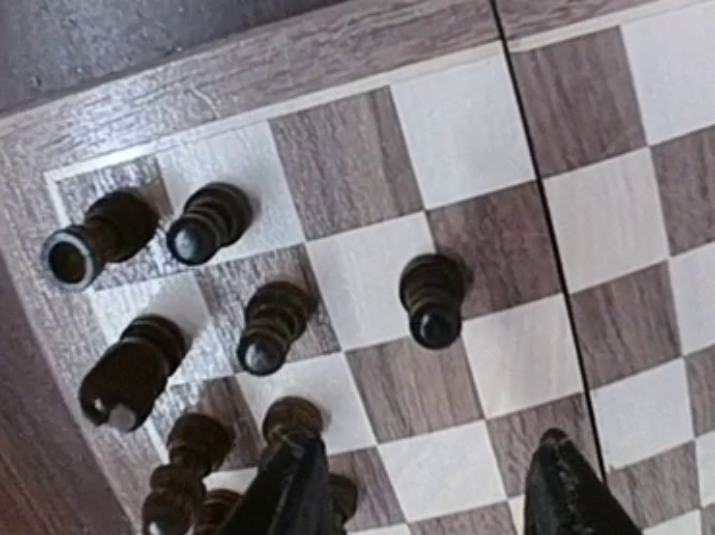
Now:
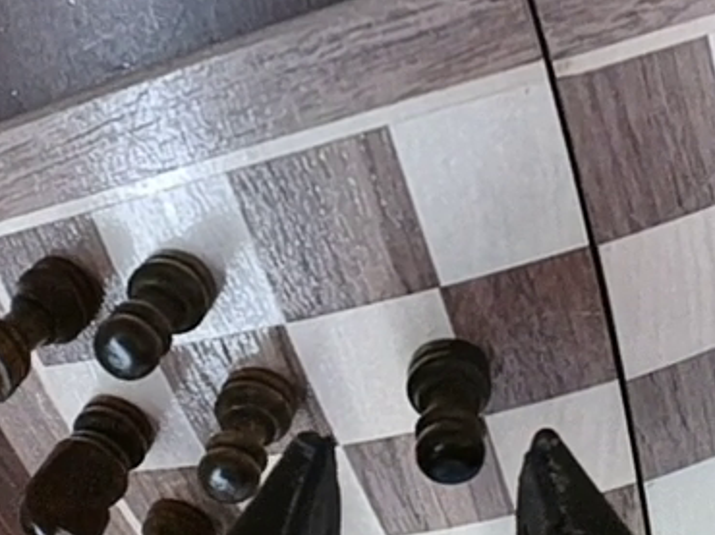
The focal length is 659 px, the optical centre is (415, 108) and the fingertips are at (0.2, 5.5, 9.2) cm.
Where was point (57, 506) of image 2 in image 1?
[116, 385]
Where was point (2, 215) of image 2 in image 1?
[75, 158]
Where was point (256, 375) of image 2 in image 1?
[279, 285]
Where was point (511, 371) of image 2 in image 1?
[478, 282]
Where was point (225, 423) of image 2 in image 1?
[255, 320]
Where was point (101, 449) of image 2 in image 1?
[148, 348]
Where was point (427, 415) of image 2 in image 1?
[417, 297]
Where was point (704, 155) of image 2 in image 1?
[620, 113]
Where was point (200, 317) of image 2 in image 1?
[239, 233]
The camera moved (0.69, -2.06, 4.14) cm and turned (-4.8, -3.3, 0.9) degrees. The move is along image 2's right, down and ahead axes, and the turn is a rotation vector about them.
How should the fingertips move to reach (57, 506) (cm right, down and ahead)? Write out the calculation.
In image 1: (116, 385)
Lens distortion: too large to triangulate
Depth by eye ≈ 9.0 cm
Right of the camera ≈ -6.4 cm
Down from the camera ≈ 7.1 cm
Offset = (right, down, depth) - fingertips = (-6.4, 7.1, 9.0) - (0.2, 5.5, 9.2) = (-6.6, 1.6, -0.2) cm
Between the fingers? no
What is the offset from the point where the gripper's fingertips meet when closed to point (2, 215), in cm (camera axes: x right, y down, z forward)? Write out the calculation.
In image 1: (75, 158)
Lens distortion: too large to triangulate
Depth by eye ≈ 11.3 cm
Right of the camera ≈ -8.3 cm
Down from the camera ≈ 2.1 cm
Offset = (right, down, depth) - fingertips = (-8.3, 2.1, 11.3) - (0.2, 5.5, 9.2) = (-8.5, -3.4, 2.1) cm
Between the fingers? no
